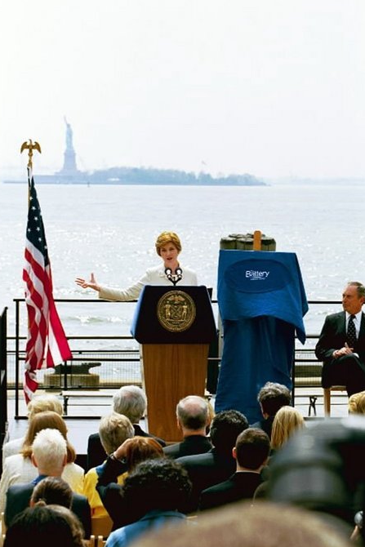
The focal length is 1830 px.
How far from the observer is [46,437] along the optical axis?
712 centimetres

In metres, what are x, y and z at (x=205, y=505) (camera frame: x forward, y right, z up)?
(6.67, 0.08, -0.85)

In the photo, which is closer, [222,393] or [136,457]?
[136,457]

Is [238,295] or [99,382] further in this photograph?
[99,382]

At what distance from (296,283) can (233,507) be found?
1044 cm

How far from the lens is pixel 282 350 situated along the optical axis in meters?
12.0

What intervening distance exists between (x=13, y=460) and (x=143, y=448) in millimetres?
1459

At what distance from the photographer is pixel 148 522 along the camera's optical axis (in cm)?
550

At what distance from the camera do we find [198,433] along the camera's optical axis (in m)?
8.20

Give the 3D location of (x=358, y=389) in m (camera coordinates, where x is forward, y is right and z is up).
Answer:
(12.38, 1.19, -0.79)

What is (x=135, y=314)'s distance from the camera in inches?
449

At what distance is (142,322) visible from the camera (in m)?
11.3

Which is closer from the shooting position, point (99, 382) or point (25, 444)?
point (25, 444)

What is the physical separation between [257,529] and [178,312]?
10.1 metres

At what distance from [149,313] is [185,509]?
5.39m

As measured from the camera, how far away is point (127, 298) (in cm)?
1203

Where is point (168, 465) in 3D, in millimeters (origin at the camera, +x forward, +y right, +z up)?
(5744, -44, -603)

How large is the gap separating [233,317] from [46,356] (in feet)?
6.97

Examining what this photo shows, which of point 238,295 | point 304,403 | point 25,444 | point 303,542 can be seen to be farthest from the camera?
point 304,403

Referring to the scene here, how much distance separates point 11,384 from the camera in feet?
100

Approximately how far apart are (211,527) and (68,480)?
6666 millimetres

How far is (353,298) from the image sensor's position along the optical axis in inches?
492

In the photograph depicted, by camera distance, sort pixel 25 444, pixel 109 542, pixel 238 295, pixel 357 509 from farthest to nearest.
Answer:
1. pixel 238 295
2. pixel 25 444
3. pixel 109 542
4. pixel 357 509
